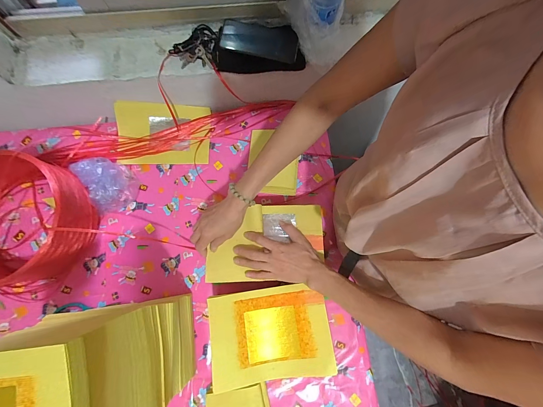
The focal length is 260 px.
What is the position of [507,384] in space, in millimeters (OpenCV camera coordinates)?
(231, 177, 254)

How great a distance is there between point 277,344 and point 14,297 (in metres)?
0.595

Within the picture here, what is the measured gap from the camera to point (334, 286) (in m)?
0.433

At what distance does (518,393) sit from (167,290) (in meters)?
0.587

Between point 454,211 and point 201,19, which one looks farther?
point 201,19

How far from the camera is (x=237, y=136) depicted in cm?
68.9

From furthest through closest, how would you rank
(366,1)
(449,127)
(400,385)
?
(400,385) > (366,1) > (449,127)

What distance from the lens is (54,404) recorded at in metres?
0.247

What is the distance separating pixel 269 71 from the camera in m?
0.579

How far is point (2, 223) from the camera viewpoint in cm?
61.8

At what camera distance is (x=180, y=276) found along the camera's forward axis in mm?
607

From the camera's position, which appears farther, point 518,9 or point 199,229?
point 199,229

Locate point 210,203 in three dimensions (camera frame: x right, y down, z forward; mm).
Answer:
(-153, 0, 651)

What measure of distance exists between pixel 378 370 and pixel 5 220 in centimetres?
150.0

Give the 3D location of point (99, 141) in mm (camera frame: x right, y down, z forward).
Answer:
(-447, -161, 675)

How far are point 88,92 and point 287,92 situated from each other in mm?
479

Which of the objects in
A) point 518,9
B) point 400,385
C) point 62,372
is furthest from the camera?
point 400,385

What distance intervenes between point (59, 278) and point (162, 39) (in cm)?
60.0

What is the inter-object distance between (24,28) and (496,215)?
881 millimetres

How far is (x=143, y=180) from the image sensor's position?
0.656m

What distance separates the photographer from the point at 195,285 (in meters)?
0.600

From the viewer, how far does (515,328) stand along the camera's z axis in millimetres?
232

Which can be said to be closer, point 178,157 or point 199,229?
point 199,229
